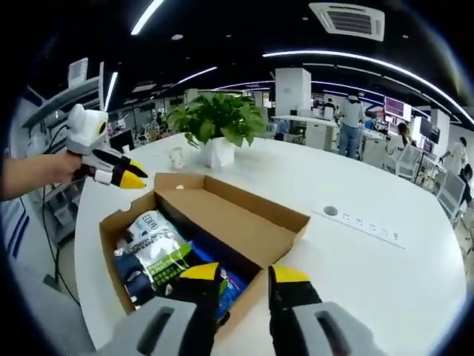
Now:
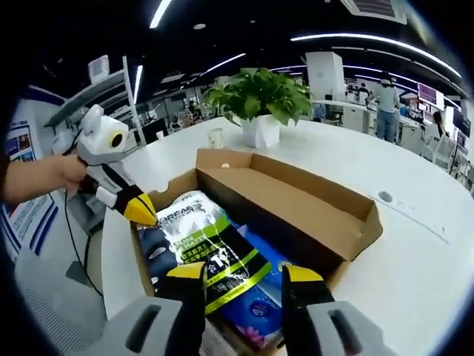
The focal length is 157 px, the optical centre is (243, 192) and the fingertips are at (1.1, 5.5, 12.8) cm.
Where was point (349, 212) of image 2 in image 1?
[286, 227]
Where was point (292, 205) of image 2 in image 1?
[230, 224]
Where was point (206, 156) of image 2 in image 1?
[162, 180]
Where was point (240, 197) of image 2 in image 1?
[186, 218]
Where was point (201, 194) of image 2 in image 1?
[158, 214]
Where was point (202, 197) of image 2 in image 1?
[158, 217]
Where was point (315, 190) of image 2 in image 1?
[256, 209]
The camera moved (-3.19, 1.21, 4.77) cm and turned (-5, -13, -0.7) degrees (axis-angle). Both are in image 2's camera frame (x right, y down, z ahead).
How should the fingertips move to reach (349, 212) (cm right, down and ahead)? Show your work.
Match in image 1: (286, 227)
Lens distortion: too large to triangulate
Estimated depth ≈ 22.6 cm
Right of the camera ≈ 18.3 cm
Down from the camera ≈ 3.5 cm
Offset = (right, down, depth) − fingertips = (18.3, 3.5, 22.6) − (1.1, 5.5, 12.8) = (17.2, -2.0, 9.8) cm
If I closed now, would that point be between the fingertips? no
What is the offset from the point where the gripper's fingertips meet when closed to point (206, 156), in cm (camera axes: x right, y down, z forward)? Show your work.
Match in image 1: (162, 180)
Lens distortion: too large to triangulate
Estimated depth ≈ 30.8 cm
Right of the camera ≈ -7.7 cm
Down from the camera ≈ -7.3 cm
Offset = (right, down, depth) − fingertips = (-7.7, -7.3, 30.8) − (1.1, 5.5, 12.8) = (-8.8, -12.8, 18.0) cm
If I closed now, would that point be between the fingertips? no
